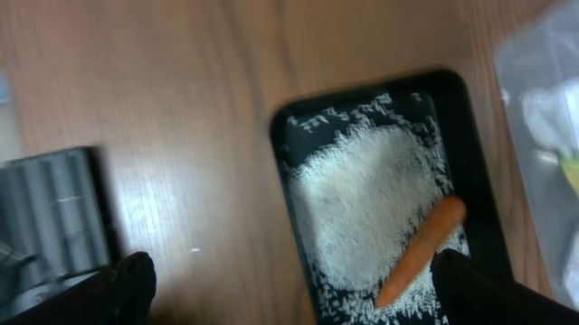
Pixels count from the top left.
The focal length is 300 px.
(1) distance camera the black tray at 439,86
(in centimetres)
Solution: ~28.7 cm
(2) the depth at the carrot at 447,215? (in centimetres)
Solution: ~27.7 cm
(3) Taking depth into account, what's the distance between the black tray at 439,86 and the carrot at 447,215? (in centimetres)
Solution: ~12.6 cm
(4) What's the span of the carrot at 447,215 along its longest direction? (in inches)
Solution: ~5.0 in
